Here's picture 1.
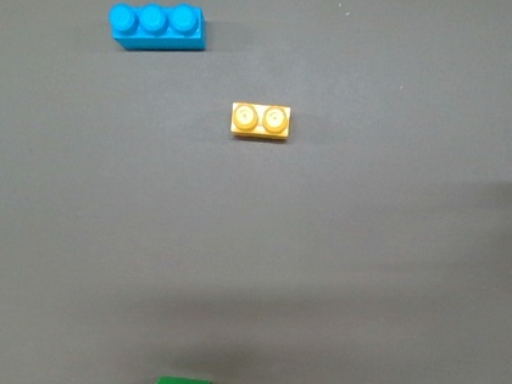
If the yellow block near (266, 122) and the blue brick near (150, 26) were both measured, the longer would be the blue brick.
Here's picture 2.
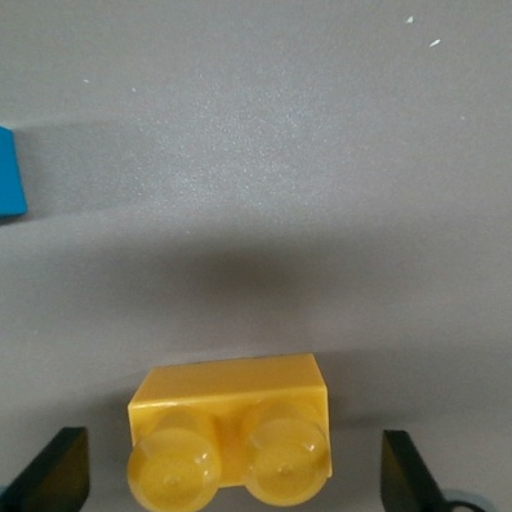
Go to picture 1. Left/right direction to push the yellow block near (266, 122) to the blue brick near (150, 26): left.
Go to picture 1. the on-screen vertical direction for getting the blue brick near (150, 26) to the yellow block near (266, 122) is down
